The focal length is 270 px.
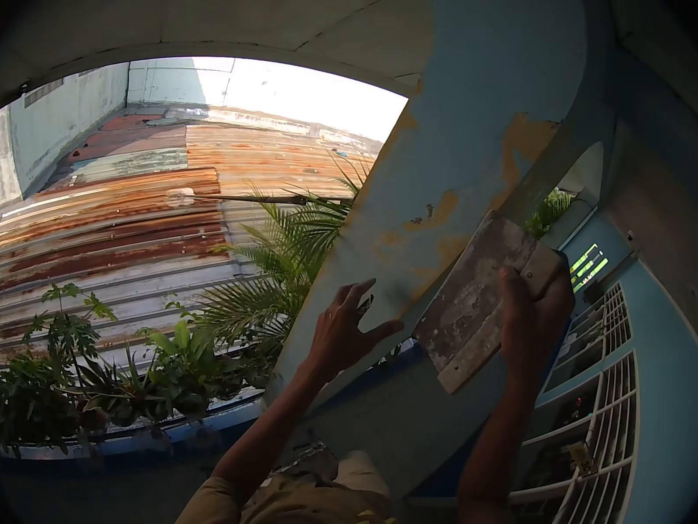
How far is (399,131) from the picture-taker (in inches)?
14.85

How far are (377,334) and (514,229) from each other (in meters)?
0.23

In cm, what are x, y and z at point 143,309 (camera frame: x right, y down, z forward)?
(-208.4, 45.8, 209.2)

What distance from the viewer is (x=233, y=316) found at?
3.176ft

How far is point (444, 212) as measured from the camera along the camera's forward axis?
35.1 centimetres

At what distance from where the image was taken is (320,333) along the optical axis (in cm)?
37.6

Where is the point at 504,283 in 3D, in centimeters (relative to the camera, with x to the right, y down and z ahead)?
(15.0, 2.0, 22.9)

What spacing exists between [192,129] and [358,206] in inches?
248.83

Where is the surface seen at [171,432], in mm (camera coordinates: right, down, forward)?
(-997, 935, 1017)

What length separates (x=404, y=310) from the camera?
0.44 meters

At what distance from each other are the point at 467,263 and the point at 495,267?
0.126ft

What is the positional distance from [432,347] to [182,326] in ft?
3.95

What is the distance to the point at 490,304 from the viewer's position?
0.864 ft

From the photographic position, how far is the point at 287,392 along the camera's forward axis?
0.33 metres

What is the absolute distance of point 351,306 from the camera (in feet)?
1.24

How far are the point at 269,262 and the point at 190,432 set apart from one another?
108.4 cm

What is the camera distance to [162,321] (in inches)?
90.27
